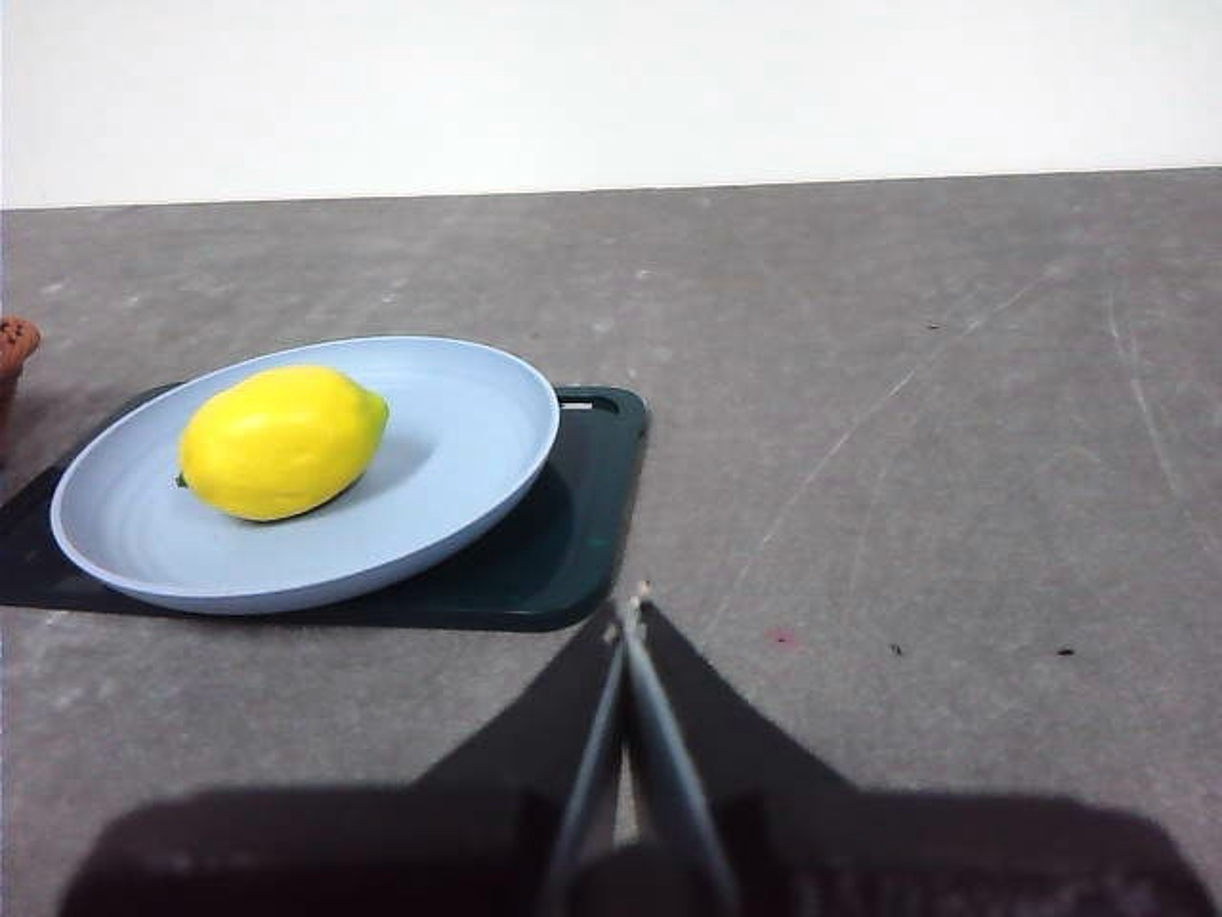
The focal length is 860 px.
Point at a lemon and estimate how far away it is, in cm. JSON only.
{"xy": [279, 440], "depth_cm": 32.5}
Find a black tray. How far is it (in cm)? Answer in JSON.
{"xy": [556, 554], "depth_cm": 32.6}
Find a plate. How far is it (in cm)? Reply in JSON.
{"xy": [461, 461], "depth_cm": 38.0}
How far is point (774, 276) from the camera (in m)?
0.556
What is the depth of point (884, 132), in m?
0.697
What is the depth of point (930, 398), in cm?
41.4
